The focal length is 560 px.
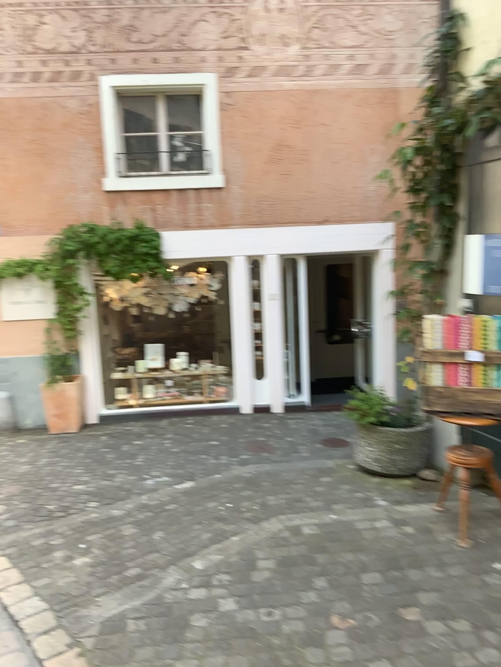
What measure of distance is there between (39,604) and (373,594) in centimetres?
163

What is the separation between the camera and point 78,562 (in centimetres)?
320

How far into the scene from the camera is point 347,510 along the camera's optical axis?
144 inches

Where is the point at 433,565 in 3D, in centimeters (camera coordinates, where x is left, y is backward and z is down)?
(-91, -281, 118)

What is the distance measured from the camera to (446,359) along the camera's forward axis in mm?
3051

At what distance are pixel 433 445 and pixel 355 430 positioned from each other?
64 cm

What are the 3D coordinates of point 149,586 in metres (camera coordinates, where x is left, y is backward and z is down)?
(0.52, -2.83, 1.29)

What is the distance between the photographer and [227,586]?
2.75 meters

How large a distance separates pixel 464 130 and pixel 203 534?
11.1ft

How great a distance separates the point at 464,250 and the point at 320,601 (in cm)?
280

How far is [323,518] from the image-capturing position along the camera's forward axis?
347 centimetres

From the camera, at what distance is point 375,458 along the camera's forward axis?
4.57 m

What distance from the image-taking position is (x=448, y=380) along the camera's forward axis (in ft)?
9.97

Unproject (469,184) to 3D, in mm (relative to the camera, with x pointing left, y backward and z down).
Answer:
(-1616, -4137, -1087)

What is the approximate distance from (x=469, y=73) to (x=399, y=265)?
1587 millimetres

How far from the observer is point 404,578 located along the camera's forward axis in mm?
2723

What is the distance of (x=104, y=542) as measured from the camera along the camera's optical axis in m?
3.47
